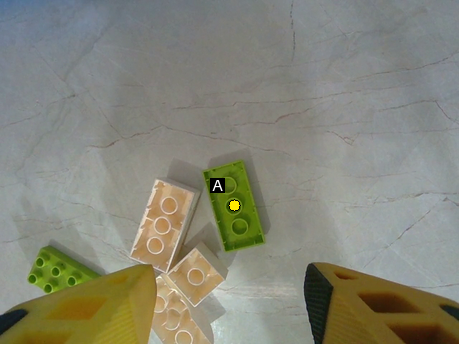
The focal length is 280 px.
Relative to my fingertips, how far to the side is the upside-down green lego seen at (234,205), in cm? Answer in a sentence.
To line the gripper up with the upside-down green lego seen at (234,205), it needs to move 0.4 cm to the right.
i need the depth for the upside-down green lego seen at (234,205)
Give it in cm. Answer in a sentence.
The photo places the upside-down green lego seen at (234,205) at a depth of 21.1 cm.
